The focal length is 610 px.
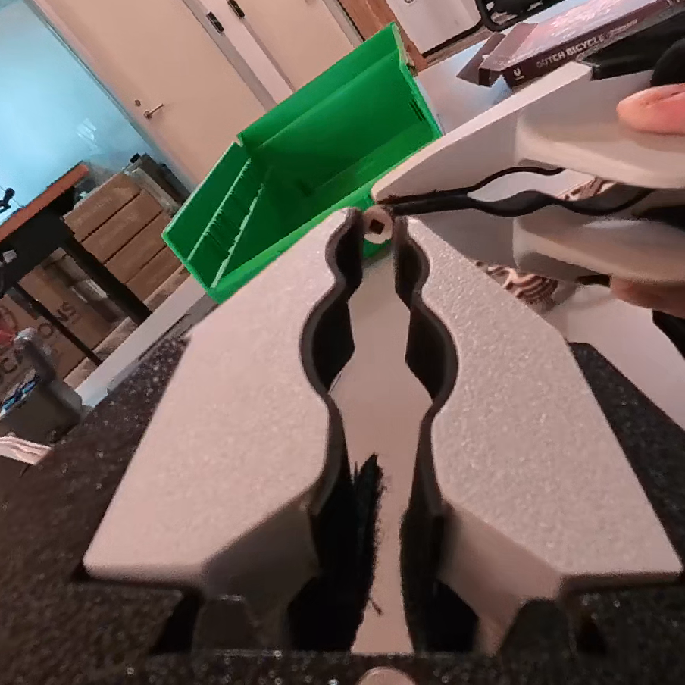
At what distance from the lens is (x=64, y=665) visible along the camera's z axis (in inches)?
2.39

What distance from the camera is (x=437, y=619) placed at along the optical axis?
0.648ft

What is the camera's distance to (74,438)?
0.08 metres

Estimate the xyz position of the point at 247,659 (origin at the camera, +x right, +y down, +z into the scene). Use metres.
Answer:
(-0.008, 0.027, 0.056)

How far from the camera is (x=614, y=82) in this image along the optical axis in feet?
0.47

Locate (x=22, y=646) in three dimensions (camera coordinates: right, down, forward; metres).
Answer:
(-0.030, 0.028, 0.062)

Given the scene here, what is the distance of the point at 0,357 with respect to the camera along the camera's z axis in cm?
373.4

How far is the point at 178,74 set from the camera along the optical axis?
14.035 feet

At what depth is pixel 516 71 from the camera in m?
0.52

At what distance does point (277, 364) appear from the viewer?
3.60 inches

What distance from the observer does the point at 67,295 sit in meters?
4.11
